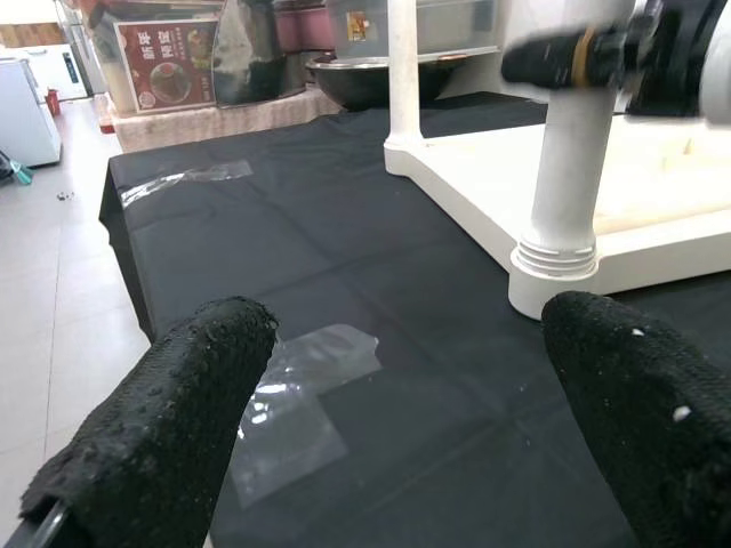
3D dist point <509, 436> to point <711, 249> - 0.234 m
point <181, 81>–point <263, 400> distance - 1.112 m
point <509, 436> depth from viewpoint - 0.240 m
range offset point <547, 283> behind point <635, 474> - 0.235 m
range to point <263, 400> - 0.278 m
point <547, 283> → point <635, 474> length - 0.249 m
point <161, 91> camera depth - 1.148 m
